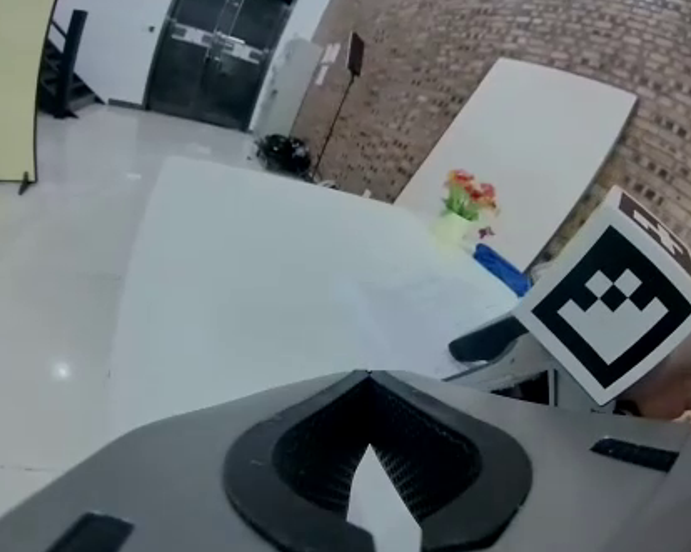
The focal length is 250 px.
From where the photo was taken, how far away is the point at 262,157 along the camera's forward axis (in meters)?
3.140

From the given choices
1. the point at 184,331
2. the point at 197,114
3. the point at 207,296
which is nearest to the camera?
the point at 184,331

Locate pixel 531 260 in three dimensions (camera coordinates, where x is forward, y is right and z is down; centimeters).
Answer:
(94.2, 81.3, -5.1)

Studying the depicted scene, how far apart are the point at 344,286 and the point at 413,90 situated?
2.223 m

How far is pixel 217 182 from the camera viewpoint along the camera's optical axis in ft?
1.253

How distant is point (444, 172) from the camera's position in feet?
4.325

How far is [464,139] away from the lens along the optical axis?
1245 mm

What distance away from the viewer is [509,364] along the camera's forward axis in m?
0.130

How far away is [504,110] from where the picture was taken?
1072mm

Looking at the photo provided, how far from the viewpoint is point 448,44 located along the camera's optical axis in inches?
56.09

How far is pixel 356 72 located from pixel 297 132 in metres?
1.779

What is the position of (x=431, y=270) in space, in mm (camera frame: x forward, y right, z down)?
(442, 156, -8)

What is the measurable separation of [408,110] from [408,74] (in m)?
0.403

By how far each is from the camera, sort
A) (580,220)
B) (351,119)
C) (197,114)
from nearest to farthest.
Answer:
1. (580,220)
2. (351,119)
3. (197,114)

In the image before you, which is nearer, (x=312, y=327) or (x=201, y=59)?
(x=312, y=327)

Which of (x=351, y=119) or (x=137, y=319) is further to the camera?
(x=351, y=119)

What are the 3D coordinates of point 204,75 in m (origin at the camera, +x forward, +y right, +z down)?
(3.301, -2.530, -3.381)

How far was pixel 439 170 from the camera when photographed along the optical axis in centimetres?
134.3

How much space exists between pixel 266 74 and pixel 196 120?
1548mm

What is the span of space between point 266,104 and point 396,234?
14.687 feet

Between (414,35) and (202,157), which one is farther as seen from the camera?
(202,157)

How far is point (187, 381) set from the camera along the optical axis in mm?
146

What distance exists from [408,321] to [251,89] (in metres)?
5.273
